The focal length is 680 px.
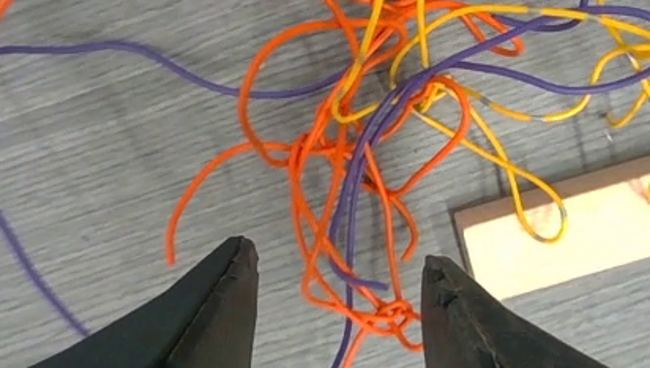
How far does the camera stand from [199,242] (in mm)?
202

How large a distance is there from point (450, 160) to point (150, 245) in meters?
0.091

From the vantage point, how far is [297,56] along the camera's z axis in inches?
7.38

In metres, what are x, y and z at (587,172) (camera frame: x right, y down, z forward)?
(0.077, -0.003, 0.196)

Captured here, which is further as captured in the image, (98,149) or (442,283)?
(98,149)

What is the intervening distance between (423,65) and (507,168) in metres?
0.038

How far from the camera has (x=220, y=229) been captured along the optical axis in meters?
0.201

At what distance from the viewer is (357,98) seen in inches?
7.47

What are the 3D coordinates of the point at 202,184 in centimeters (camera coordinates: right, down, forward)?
(-3.5, 0.0, 19.8)

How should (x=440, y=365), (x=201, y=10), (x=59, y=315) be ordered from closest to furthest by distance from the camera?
(x=440, y=365) < (x=201, y=10) < (x=59, y=315)

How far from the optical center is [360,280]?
18.7cm

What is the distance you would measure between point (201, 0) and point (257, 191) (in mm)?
55

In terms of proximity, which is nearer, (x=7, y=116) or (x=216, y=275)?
(x=216, y=275)

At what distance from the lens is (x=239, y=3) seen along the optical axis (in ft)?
0.602

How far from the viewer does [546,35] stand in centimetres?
18.5

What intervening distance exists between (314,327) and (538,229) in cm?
7.4

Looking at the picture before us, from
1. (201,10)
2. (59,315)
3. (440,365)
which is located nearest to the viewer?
(440,365)

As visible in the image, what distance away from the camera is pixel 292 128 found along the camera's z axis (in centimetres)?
19.3

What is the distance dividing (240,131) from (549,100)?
0.088m

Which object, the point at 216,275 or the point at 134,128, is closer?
the point at 216,275

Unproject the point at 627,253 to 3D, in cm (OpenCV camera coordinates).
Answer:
(8.5, 1.9, 18.8)

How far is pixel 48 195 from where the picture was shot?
0.652 ft

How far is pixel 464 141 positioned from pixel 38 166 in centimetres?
12.1
